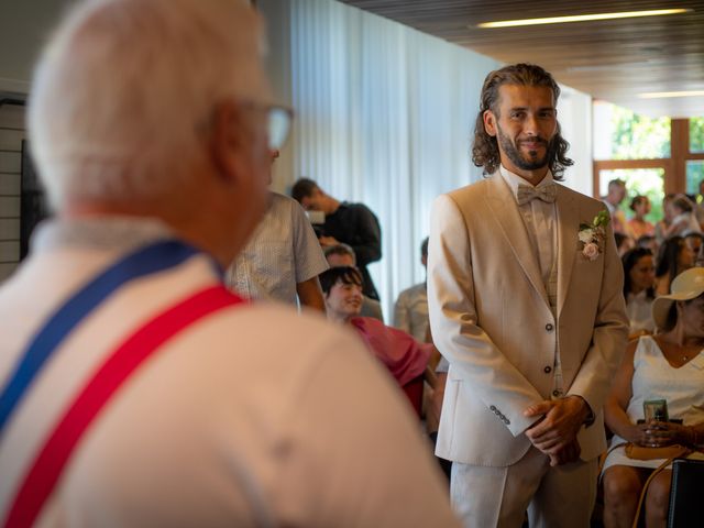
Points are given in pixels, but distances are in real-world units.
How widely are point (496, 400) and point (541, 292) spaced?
32 centimetres

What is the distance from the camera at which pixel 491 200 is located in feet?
9.93

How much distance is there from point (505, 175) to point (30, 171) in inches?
114

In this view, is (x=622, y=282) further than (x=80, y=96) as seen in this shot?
Yes

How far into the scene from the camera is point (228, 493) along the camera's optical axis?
811mm

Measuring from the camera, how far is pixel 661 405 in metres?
4.19

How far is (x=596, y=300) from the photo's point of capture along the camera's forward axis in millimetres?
3070

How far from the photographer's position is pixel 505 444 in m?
2.96

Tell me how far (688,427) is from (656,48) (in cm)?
460

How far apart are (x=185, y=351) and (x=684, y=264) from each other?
24.6 ft

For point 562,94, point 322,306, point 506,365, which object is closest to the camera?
point 506,365

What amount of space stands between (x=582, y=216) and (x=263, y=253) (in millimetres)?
968

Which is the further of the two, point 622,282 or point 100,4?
point 622,282

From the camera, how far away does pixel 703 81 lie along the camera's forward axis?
10.3 m

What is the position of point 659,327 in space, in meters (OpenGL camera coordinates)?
(1.32, -0.27, -4.64)

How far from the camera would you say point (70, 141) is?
95 cm

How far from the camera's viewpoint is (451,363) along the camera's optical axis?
3004mm

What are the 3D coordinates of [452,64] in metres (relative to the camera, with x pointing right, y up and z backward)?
(1.19, 2.36, -12.76)

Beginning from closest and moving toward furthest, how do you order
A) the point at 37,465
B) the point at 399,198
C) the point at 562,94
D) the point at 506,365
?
the point at 37,465, the point at 506,365, the point at 399,198, the point at 562,94

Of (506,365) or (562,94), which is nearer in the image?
(506,365)

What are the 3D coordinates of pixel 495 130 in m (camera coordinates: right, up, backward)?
(0.42, 0.40, -3.18)

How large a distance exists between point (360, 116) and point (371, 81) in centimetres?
48

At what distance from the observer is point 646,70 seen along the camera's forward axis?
31.0ft
